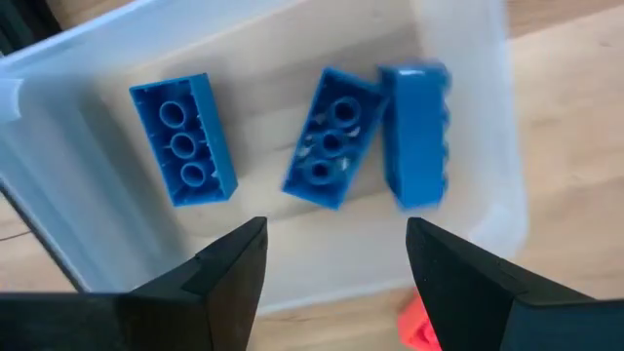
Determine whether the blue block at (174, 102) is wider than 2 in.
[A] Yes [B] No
[B] No

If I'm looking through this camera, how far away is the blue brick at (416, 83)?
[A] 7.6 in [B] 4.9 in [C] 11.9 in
[B] 4.9 in

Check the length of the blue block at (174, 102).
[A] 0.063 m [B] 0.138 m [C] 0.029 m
[A] 0.063 m

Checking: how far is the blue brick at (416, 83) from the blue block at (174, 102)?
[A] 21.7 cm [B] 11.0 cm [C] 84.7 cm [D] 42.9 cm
[B] 11.0 cm

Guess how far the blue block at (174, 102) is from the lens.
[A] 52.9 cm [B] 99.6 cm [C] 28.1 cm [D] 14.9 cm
[D] 14.9 cm

